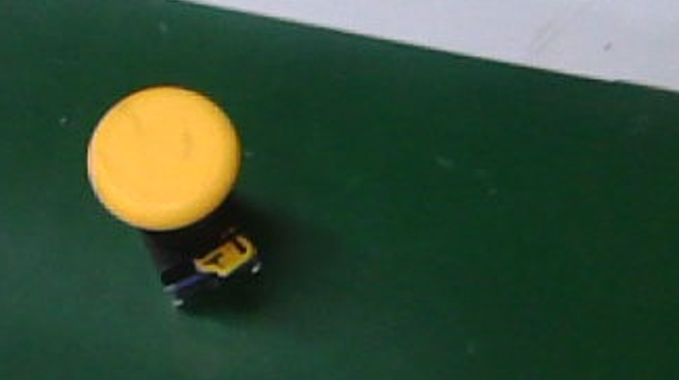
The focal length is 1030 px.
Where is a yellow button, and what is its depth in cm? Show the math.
Pixel: (164, 153)
Edge pixels: (111, 211), (216, 106)
Size in pixels = sqrt((216 - 111)^2 + (211 - 106)^2) = 148 px
Real size: about 3.6 cm
Distance = focal length * real size / size in pixels = 1030 * 3.6 / 148 = 25.1 cm
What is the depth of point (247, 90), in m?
0.336
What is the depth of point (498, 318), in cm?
30.4
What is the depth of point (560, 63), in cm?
40.0
